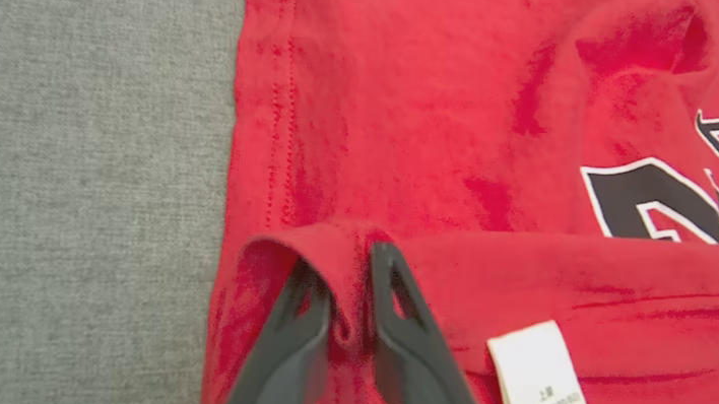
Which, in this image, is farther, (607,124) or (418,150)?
(607,124)

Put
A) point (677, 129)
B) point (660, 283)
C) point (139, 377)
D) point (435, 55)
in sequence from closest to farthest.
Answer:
point (139, 377)
point (660, 283)
point (435, 55)
point (677, 129)

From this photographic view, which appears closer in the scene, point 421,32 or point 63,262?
point 63,262

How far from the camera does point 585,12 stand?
0.707 feet

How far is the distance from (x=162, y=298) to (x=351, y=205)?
5.7 centimetres

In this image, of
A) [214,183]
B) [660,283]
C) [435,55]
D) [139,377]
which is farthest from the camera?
[435,55]

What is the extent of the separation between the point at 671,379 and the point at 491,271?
0.07 metres

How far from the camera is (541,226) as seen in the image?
0.16 metres

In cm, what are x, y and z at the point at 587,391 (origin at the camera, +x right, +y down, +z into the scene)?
(6.6, 5.5, 14.4)

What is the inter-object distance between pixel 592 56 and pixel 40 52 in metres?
0.20

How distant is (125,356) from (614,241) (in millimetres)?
144

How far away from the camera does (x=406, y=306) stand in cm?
9.0

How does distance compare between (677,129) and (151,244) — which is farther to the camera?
(677,129)

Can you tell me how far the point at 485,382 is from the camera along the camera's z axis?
0.13m

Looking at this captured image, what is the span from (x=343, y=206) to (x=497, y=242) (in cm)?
4.4

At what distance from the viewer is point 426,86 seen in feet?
0.59

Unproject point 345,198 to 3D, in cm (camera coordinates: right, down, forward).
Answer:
(-0.4, -0.1, 14.3)

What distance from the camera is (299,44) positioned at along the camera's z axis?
6.48 inches

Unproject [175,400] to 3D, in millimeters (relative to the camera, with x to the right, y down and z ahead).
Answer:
(-42, 46, 110)

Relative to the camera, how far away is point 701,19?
0.24m

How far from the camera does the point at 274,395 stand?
0.07m

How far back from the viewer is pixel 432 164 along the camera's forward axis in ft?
0.54

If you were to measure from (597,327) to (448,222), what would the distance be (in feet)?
0.18
